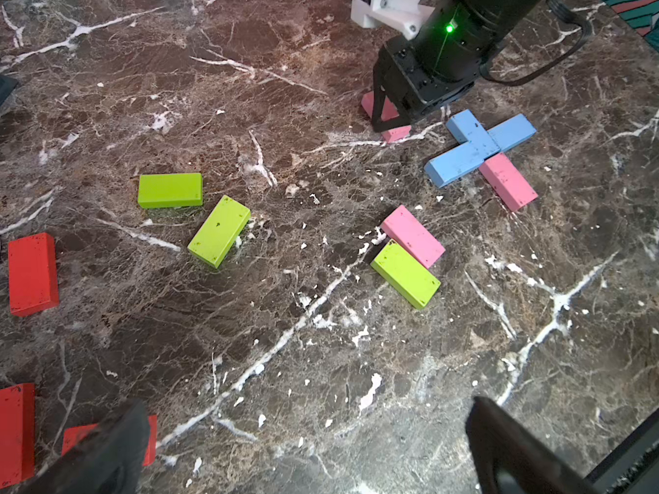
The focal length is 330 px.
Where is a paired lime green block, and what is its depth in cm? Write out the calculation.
Location: (164, 190)
Opposite edges: (139, 192), (201, 189)
Size in pixels = sqrt((201 - 139)**2 + (192 - 189)**2) = 62 px
True size ~ 5.9 cm
Depth = focal length * true size / size in pixels = 330 * 5.9 / 62 = 31.4 cm
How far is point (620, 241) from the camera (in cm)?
36.9
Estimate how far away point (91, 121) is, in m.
0.355
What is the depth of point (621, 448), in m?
0.289
